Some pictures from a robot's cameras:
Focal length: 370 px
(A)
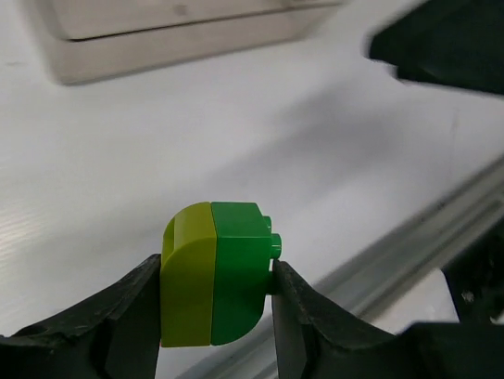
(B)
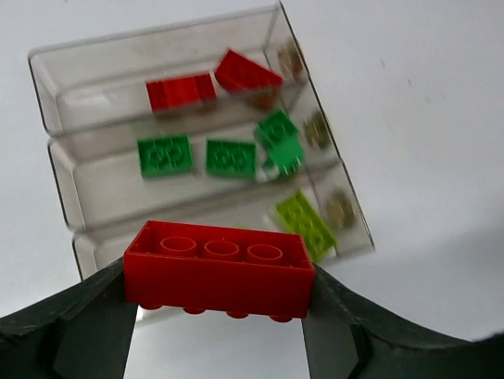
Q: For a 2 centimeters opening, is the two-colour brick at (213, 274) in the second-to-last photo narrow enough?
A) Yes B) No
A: B
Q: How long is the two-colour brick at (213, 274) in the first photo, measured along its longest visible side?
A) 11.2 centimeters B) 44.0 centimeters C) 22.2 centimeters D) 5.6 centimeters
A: D
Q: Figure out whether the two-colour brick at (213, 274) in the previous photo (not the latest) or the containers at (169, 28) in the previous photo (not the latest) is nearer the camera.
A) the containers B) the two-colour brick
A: B
